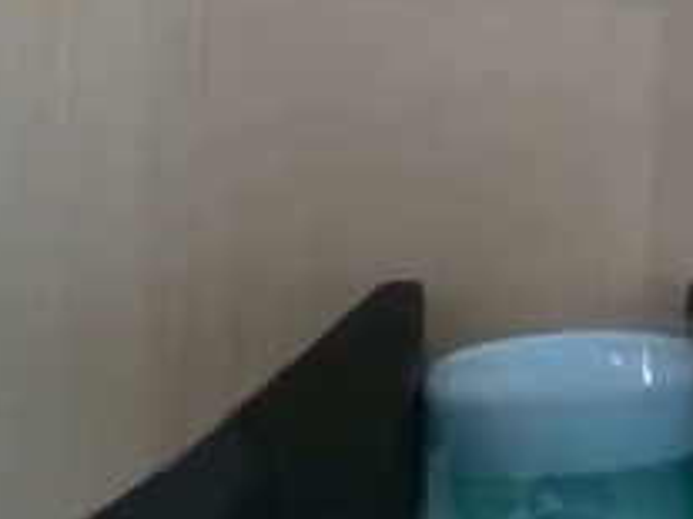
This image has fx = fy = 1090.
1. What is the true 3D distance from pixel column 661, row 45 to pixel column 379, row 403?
The vector from pixel column 661, row 45 to pixel column 379, row 403 has a length of 51 millimetres.
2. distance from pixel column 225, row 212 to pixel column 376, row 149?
In the real scene, pixel column 225, row 212 and pixel column 376, row 149 are separated by 16 millimetres, point to point.
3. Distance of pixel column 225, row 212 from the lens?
The camera sees pixel column 225, row 212 at a depth of 110 millimetres.
